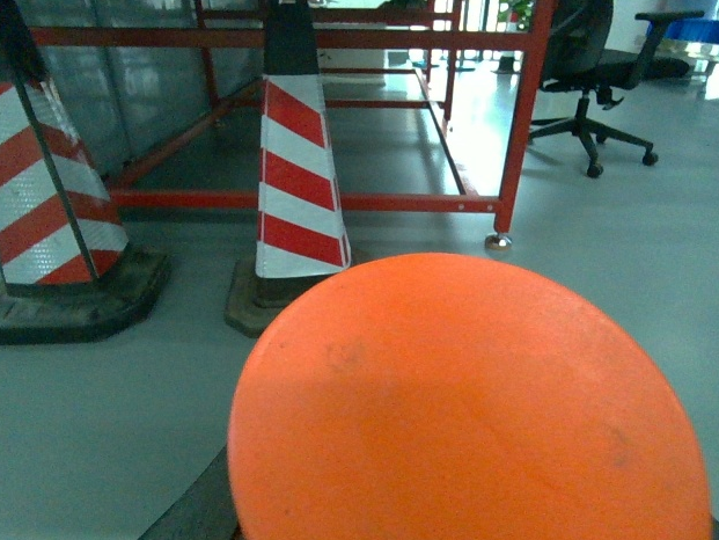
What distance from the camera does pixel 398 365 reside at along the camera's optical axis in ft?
0.253

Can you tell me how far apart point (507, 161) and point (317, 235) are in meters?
0.586

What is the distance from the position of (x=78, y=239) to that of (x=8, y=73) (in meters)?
0.318

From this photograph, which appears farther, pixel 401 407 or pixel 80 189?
pixel 80 189

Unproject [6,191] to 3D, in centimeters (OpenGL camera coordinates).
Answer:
(-69.0, 15.3, -92.4)

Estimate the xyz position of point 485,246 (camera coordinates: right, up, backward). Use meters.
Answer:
(0.374, 0.071, -1.377)

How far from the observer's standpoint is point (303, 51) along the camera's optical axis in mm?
873

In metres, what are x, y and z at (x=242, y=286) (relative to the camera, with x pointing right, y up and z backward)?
(-0.284, -0.041, -1.139)

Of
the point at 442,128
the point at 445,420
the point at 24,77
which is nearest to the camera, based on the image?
the point at 445,420

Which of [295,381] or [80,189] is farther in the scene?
[80,189]

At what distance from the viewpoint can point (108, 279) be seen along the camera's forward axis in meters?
1.062

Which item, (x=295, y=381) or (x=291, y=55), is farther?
(x=291, y=55)

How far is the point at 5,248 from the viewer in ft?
3.188

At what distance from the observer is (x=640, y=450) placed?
0.220 ft

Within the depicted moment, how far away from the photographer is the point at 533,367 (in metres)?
0.075

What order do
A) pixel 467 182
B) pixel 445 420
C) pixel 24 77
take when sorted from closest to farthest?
pixel 445 420, pixel 24 77, pixel 467 182

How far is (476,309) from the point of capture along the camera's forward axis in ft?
0.275

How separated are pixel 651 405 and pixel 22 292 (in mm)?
1219

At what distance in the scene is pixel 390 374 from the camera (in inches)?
3.00

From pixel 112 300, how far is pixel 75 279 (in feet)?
0.281

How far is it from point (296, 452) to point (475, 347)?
0.034m

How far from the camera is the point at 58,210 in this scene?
95.1 cm
